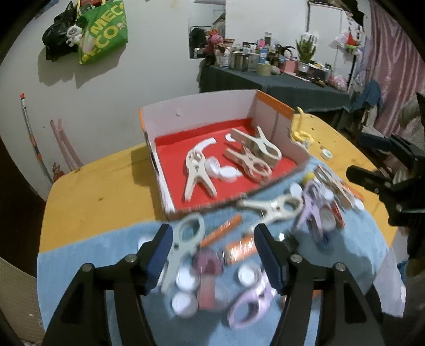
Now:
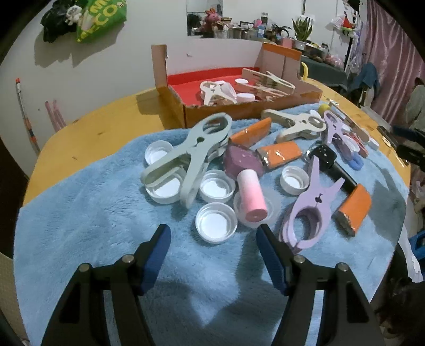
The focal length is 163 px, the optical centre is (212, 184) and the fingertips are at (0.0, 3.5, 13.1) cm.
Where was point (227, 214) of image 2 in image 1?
[192, 301]
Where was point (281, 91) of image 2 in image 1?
[265, 162]
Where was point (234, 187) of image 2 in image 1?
[198, 283]
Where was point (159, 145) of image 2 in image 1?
[148, 235]
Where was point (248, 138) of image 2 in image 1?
[217, 237]
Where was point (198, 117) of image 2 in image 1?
[177, 217]
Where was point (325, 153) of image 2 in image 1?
[288, 244]
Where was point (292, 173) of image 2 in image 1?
[249, 267]
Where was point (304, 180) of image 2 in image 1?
[257, 274]
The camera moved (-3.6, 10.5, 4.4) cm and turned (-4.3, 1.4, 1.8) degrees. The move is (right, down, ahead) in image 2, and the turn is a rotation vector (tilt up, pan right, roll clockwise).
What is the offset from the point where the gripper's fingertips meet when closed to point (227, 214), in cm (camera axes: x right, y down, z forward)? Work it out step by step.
In image 1: (192, 301)
Lens distortion: too large to triangulate
Depth ≈ 12.7 cm
Right of the camera = (x - centre x) · depth / focal length = (227 - 212) · 12.7 / 163 = 1.2 cm
Down from the camera = (y - centre y) · depth / focal length = (214 - 184) · 12.7 / 163 = 2.3 cm
From the fingertips = (right, down, depth) - fingertips = (1.2, 2.3, 12.7) - (0.0, 3.5, 13.1) = (1.2, -1.2, -0.4) cm
Between the fingers? maybe
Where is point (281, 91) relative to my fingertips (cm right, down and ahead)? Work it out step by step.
In image 1: (265, 162)
Lens distortion: too large to triangulate
Depth ≈ 24.7 cm
Right of the camera ≈ 12.6 cm
Down from the camera ≈ -17.3 cm
From the fingertips = (right, down, depth) - fingertips = (12.6, -17.3, 24.7) - (0.0, 3.5, 13.1) = (12.6, -20.8, 11.6) cm
Between the fingers? no
